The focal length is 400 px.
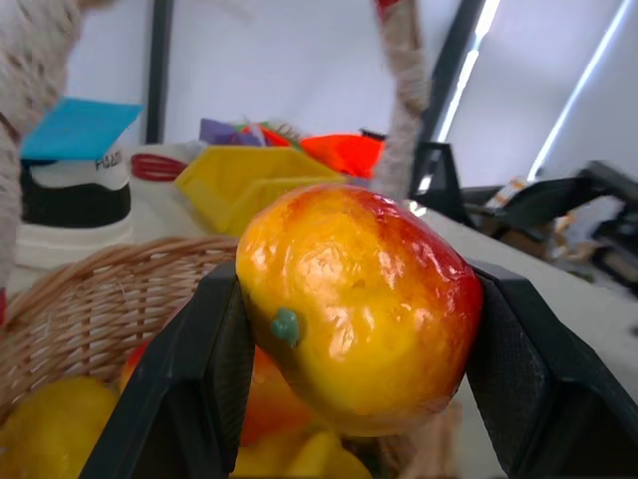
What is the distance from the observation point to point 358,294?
0.073 m

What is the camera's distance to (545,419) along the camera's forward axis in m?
0.063

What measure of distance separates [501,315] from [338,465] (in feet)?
0.386

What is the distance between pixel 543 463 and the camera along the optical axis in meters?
0.066

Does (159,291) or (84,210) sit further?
(84,210)

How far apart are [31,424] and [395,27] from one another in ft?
0.711

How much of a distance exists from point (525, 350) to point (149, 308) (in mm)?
207

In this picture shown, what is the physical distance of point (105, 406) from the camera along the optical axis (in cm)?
16.9

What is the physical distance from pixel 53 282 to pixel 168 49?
2.682 ft

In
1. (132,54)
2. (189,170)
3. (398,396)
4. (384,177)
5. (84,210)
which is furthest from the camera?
(132,54)

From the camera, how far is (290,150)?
581mm

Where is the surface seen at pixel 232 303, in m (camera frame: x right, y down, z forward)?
(-0.018, 0.013, 0.081)

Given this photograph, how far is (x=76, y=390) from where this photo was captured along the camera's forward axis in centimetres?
17.2

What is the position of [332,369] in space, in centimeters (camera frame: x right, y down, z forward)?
(0.2, 2.4, 7.4)

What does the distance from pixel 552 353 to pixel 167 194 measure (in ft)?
1.705

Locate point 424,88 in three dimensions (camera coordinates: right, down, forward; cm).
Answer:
(4.7, -6.9, 17.7)

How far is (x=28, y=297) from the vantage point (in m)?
0.168

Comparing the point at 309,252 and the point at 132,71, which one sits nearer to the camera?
the point at 309,252

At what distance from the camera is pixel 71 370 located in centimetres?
20.1

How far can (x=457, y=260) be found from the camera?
8.4 cm

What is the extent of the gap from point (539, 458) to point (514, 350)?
0.058ft

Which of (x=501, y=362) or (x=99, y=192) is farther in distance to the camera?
(x=99, y=192)

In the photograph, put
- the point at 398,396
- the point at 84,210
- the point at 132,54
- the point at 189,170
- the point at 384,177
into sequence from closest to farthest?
1. the point at 398,396
2. the point at 384,177
3. the point at 84,210
4. the point at 189,170
5. the point at 132,54
